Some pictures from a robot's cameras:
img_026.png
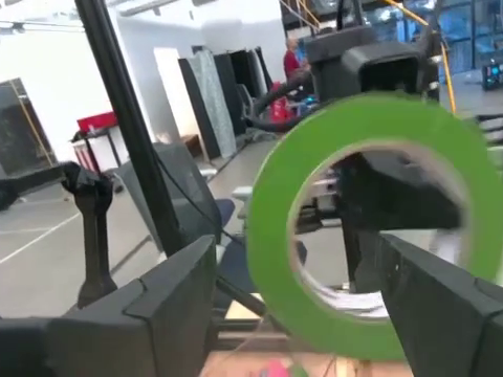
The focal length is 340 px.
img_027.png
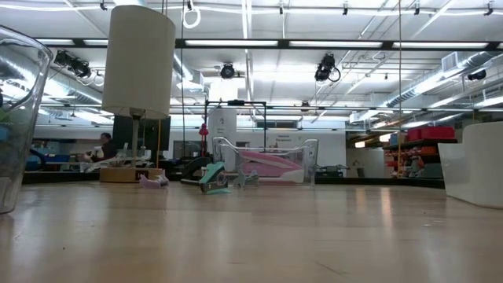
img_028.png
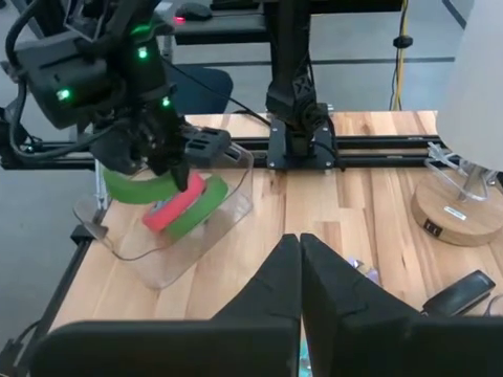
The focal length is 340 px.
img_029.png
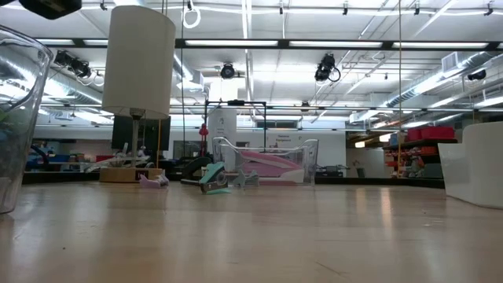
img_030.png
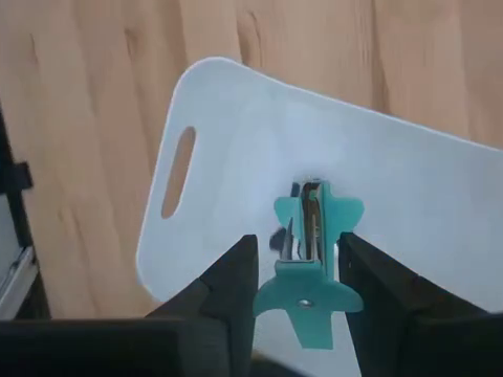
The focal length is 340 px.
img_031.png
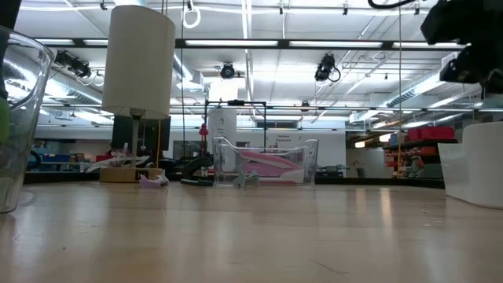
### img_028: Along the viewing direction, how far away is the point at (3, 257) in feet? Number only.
5.5

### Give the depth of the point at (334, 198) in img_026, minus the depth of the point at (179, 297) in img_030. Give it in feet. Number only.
0.5

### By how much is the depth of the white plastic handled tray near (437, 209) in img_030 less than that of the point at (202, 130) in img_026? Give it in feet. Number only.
17.5

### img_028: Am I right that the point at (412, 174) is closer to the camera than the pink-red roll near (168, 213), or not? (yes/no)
No

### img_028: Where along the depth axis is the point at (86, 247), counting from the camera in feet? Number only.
2.0

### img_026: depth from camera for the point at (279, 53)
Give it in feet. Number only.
18.8

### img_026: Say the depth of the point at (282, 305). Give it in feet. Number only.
0.5

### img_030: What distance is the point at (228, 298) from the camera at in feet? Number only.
0.2

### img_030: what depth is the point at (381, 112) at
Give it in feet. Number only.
0.7

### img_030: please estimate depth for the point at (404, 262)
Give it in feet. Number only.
0.7

